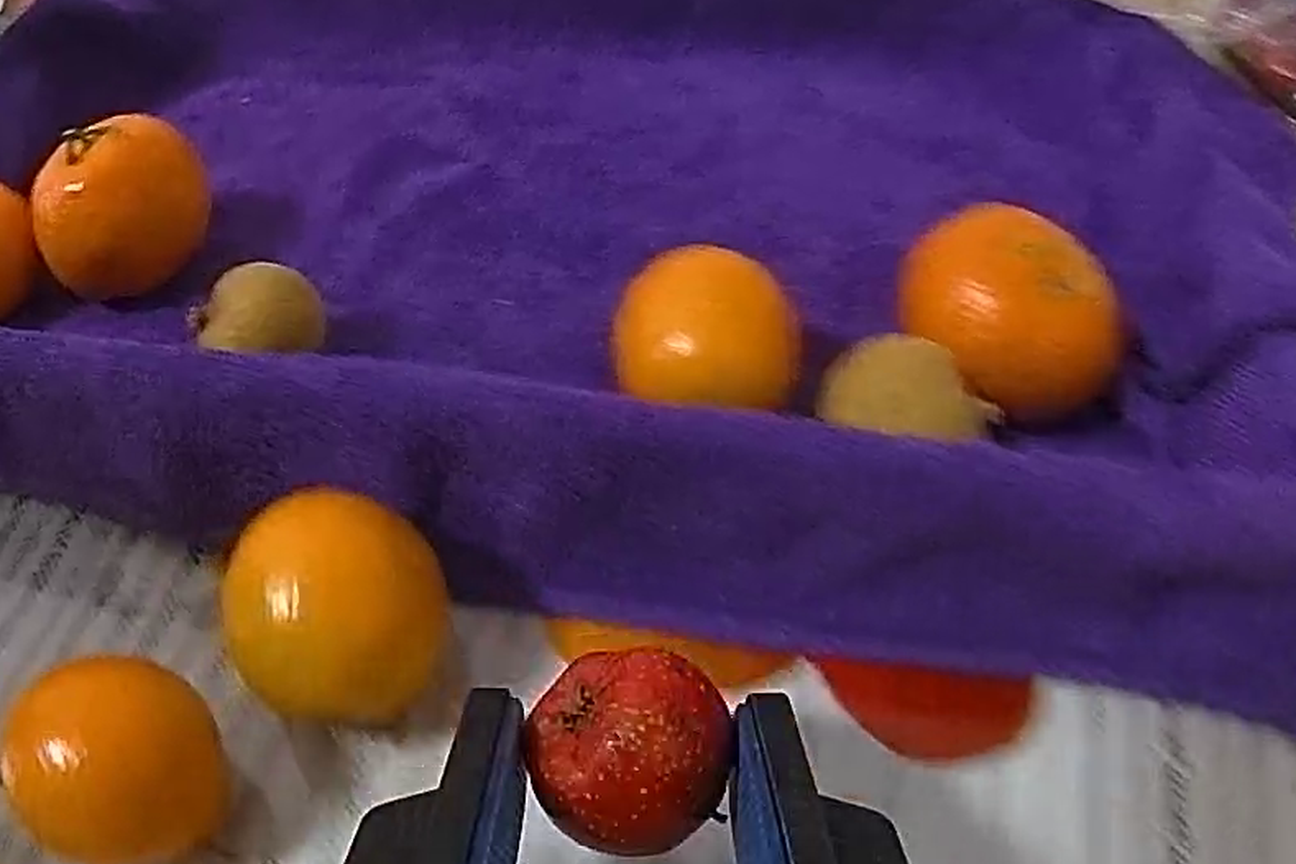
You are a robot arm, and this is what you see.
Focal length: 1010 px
Q: Camera-to-yellow-brown round fruit at column 339, row 611 range? Reply in plain English.
A: About 0.133 metres.
Q: Is the small red fruit at column 629, row 738 small enough across to fit a 0.01 metres opening?
A: no
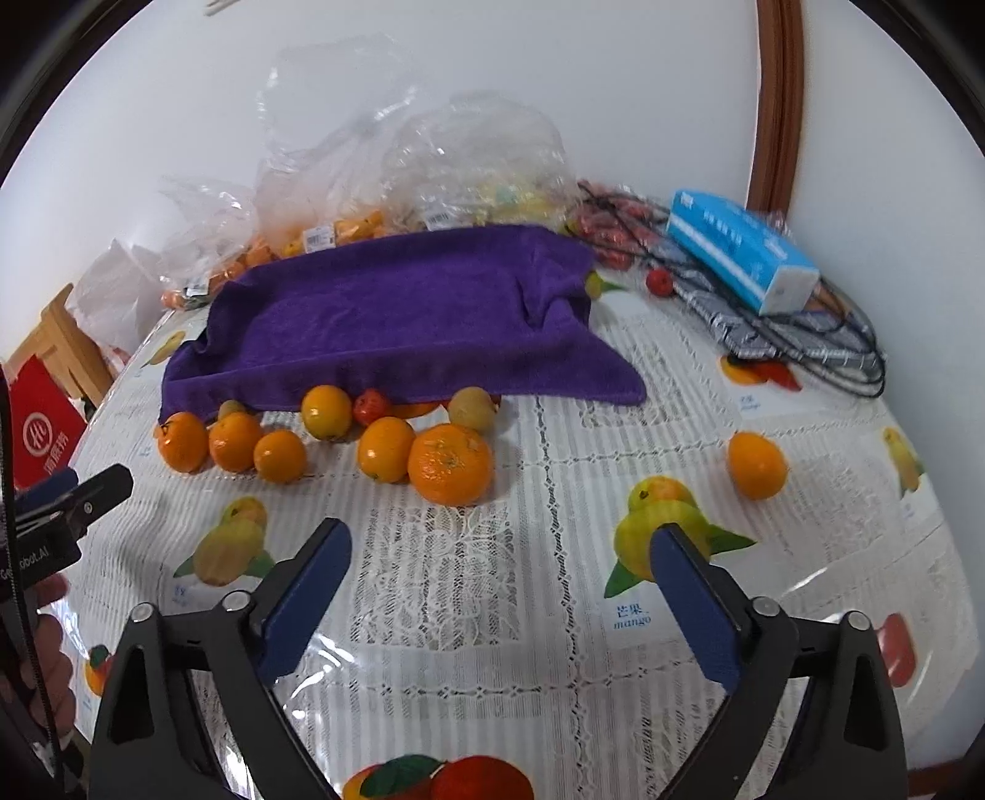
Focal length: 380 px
Q: Camera-to-blue tissue pack range? Reply in plain English.
A: About 0.251 metres.
Q: Is the little orange at column 449, row 468 small enough across to fit a 0.03 metres opening?
A: no
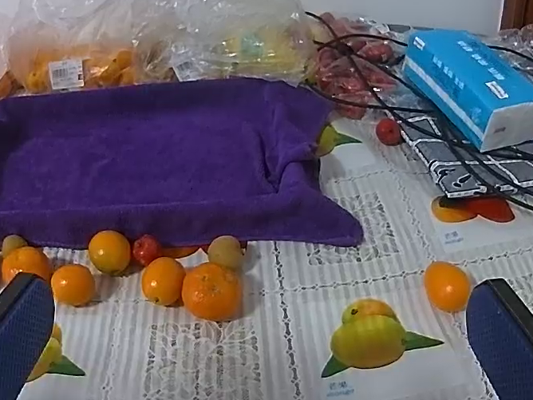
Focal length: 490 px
Q: Camera-to-purple towel at column 181, row 163 range? Reply in plain English.
A: About 0.479 metres.
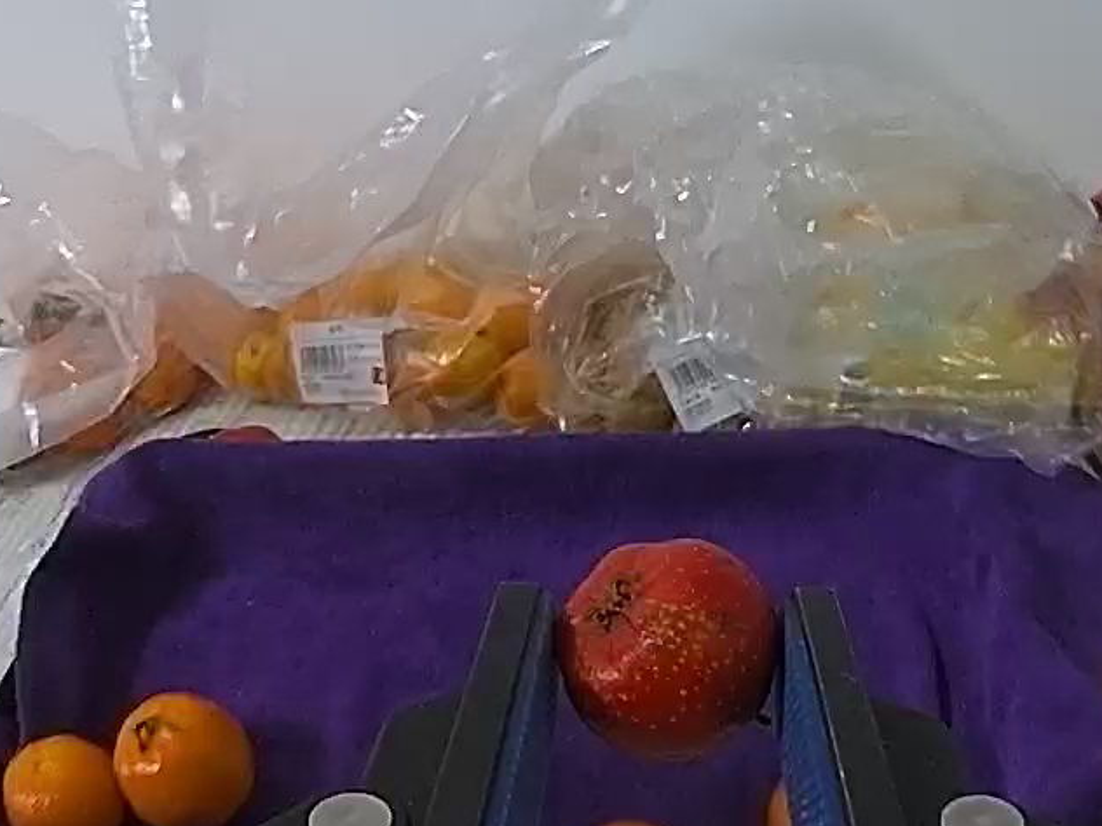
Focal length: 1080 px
Q: Camera-to-small speckled red fruit at column 668, row 626 range? Reply in plain English.
A: About 0.108 metres.
